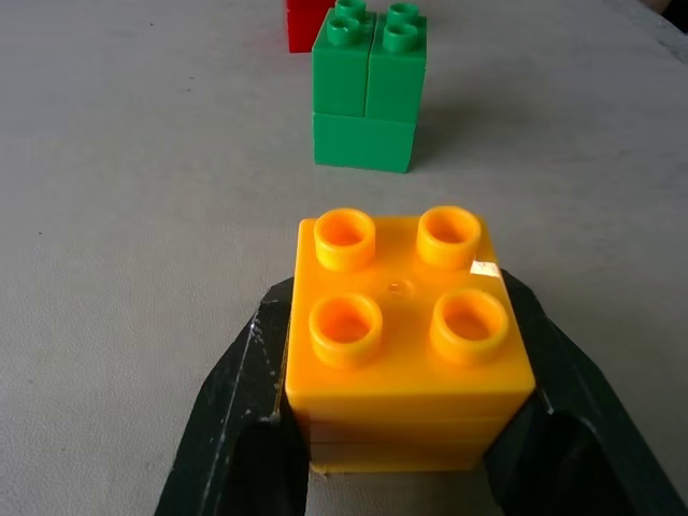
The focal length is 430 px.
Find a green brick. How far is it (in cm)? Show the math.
Position in the image: (357, 142)
Opposite edges: (314, 138), (411, 148)
Span in pixels = √((411 − 314)² + (148 − 138)²) = 98 px
Actual span ≈ 3.1 cm
Depth = focal length × actual span / span in pixels = 430 × 3.1 / 98 = 13.6 cm
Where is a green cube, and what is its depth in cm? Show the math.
Position in the image: (345, 37)
Opposite edges: (312, 53), (368, 60)
Span in pixels = √((368 − 312)² + (60 − 53)²) = 56 px
Actual span ≈ 1.6 cm
Depth = focal length × actual span / span in pixels = 430 × 1.6 / 56 = 12.3 cm
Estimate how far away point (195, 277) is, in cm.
11.0
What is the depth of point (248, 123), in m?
0.158
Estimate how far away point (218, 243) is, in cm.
11.8
